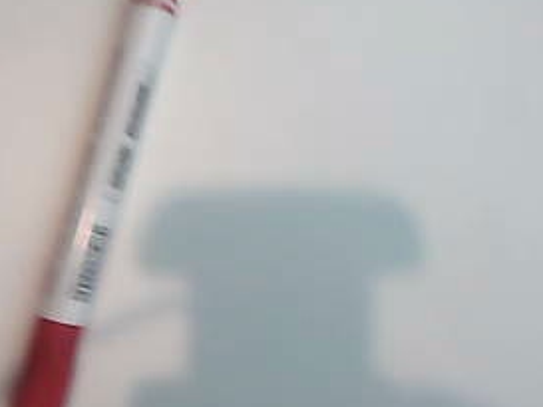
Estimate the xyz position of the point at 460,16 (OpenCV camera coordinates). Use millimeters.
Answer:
(66, -65, 315)

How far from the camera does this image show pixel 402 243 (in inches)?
12.13

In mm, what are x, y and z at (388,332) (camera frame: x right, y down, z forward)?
(38, 42, 306)

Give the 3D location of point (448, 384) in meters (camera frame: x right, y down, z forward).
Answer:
(0.058, 0.059, 0.308)

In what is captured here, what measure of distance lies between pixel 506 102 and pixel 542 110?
1.3 cm

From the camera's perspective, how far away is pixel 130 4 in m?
0.30

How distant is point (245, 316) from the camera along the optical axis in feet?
0.98

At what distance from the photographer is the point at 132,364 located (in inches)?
11.53

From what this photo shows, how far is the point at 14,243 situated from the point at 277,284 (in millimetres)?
86

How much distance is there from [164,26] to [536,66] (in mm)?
130

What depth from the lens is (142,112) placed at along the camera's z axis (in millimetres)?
297

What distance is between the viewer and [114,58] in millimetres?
297

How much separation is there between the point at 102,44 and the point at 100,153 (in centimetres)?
3.7

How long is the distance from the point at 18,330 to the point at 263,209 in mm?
88

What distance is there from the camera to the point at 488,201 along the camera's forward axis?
31.3 centimetres

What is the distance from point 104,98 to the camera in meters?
0.30

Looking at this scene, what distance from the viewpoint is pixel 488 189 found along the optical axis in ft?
1.03

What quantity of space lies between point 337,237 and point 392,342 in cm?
3.9
